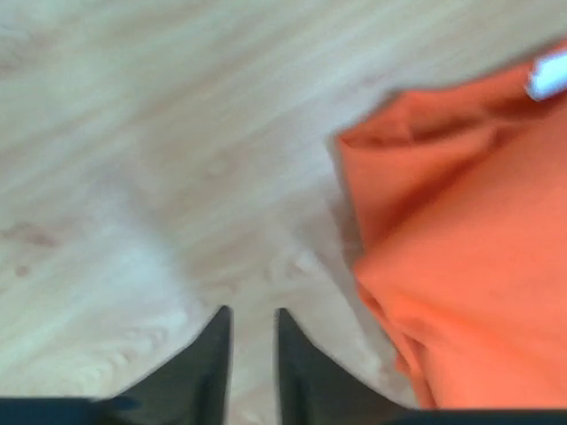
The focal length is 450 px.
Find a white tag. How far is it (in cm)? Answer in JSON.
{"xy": [560, 70], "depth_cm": 22.2}
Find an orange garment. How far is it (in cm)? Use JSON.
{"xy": [481, 183], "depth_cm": 20.8}
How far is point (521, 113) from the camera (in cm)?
22.9
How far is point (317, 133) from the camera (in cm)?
22.9
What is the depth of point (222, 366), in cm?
11.7
